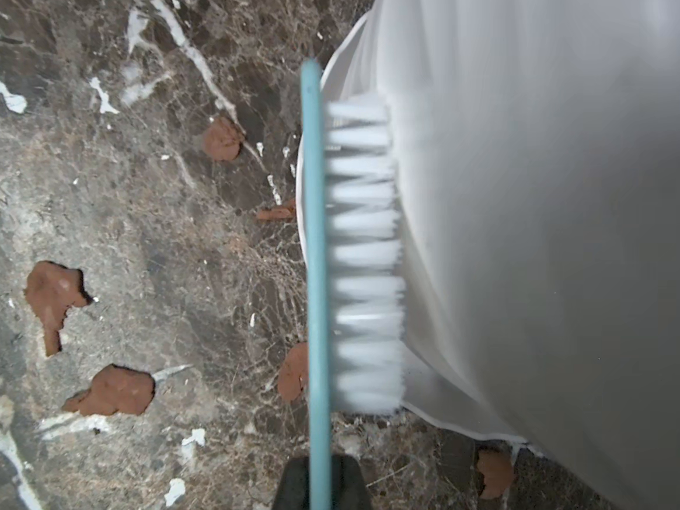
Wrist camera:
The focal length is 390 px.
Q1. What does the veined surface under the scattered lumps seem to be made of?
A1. Marble or a similar stone.

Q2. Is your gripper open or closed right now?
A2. Closed on the brush handle.

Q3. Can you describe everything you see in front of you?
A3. A brush with a light teal handle and white bristles runs up the middle of the view, beside a large, smooth white object on the right. Several reddish-brown lumps are scattered over a brown and grey surface with white veins.

Q4. How far from the brush @ 317,251 is the point at 84,308, in cm? Leave out the unit.
A4. 15.6

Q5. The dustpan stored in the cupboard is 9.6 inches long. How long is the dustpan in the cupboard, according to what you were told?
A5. 9.6 inches.

